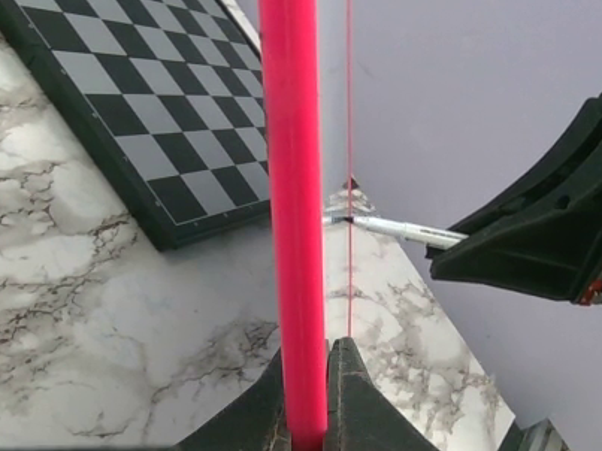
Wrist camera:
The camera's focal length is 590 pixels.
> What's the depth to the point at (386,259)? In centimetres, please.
63.8cm
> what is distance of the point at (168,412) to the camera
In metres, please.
0.314m
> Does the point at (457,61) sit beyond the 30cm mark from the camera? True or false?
true
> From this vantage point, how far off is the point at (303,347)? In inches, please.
3.2in
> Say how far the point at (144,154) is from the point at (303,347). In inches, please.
13.6in
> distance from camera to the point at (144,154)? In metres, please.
0.406m
